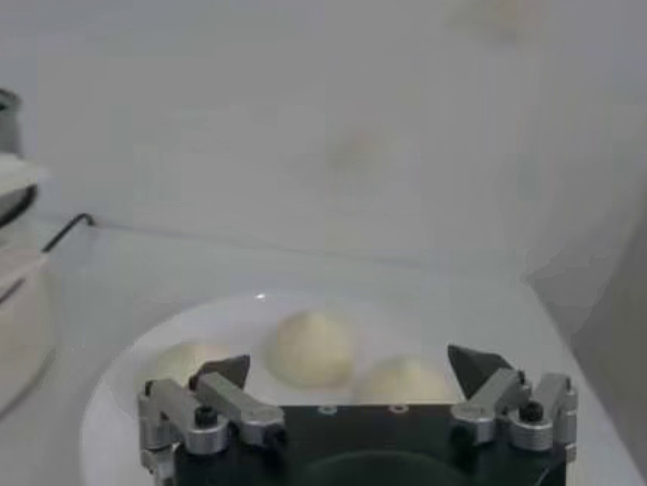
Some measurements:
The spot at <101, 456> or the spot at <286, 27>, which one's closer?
From the camera's viewpoint, the closer of the spot at <286, 27> and the spot at <101, 456> is the spot at <101, 456>.
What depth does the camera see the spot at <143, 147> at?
From the lens, the spot at <143, 147> is about 63.4 centimeters away.
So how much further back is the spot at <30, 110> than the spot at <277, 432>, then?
The distance from the camera to the spot at <30, 110> exceeds that to the spot at <277, 432> by 47.4 centimeters.
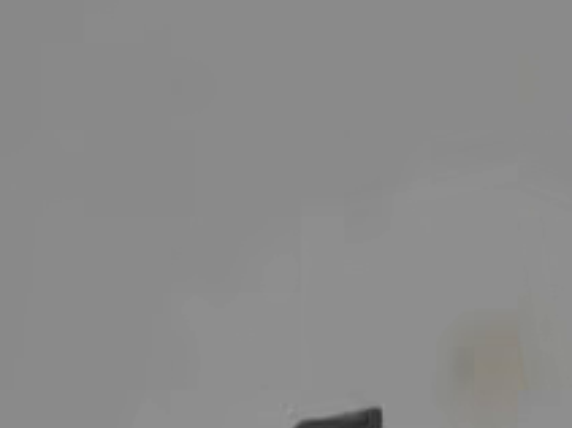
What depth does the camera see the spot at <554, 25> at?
From the lens, the spot at <554, 25> is about 61.2 centimeters away.
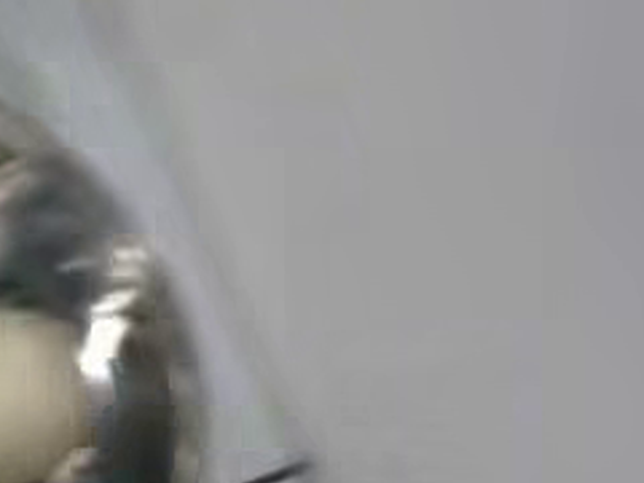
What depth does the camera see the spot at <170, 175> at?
From the lens, the spot at <170, 175> is about 73.1 centimeters away.
